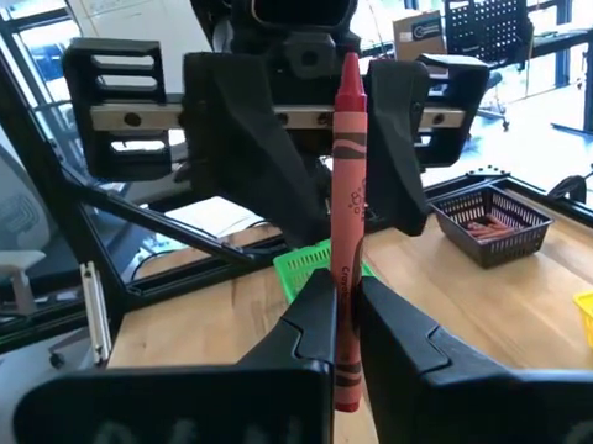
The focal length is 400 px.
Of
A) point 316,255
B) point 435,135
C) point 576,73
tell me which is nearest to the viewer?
point 435,135

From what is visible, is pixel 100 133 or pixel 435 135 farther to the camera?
pixel 435 135

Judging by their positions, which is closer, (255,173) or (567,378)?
(567,378)

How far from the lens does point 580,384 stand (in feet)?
0.113

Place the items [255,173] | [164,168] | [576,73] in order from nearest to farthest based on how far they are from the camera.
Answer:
[255,173], [164,168], [576,73]

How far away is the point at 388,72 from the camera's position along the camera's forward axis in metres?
0.163

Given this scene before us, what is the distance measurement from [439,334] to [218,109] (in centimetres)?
11.2

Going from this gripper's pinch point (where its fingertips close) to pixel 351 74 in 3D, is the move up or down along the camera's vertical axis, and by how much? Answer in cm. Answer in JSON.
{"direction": "up", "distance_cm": 5.3}

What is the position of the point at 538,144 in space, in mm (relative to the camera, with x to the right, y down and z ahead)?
(1907, -611, 3050)

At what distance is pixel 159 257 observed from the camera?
845 millimetres

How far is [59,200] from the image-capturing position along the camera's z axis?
603 mm

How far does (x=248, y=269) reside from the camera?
2.307 ft

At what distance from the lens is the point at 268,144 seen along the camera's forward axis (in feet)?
0.431

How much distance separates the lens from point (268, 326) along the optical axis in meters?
0.563

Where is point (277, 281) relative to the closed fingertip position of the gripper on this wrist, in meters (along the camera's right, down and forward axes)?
(-0.047, 0.079, 0.550)

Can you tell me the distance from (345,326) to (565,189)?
0.687 meters

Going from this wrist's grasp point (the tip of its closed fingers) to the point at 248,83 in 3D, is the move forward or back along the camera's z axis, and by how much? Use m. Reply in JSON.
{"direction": "forward", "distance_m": 0.038}

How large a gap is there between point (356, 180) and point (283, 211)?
0.128 ft

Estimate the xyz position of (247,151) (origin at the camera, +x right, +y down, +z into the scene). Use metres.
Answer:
(-0.017, -0.024, 0.139)

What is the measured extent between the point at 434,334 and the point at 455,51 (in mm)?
2469

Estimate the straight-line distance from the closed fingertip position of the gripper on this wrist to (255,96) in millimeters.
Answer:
81

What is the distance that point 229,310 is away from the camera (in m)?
0.622

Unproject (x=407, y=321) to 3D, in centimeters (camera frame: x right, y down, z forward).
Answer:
(2.1, 1.9, 7.5)

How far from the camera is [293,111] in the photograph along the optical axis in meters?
0.177

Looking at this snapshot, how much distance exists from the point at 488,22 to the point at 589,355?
226.8cm

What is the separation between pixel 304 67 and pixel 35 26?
3575 mm

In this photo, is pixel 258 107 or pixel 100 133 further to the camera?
pixel 100 133
